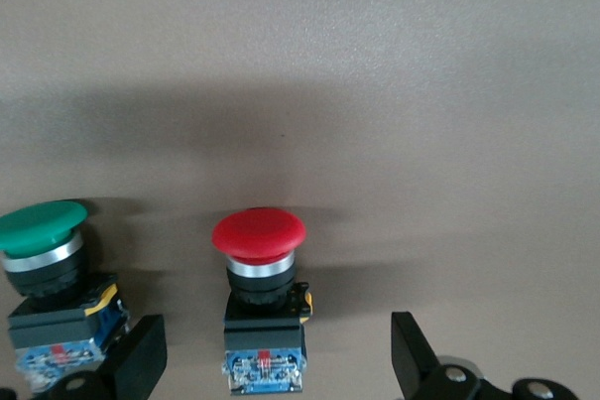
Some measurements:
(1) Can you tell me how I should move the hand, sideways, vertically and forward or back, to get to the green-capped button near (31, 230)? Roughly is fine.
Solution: Left 99 mm, up 41 mm and back 6 mm.
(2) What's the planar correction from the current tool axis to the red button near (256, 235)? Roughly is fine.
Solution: Left 9 mm and up 37 mm.
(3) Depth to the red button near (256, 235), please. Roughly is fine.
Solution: About 159 mm.
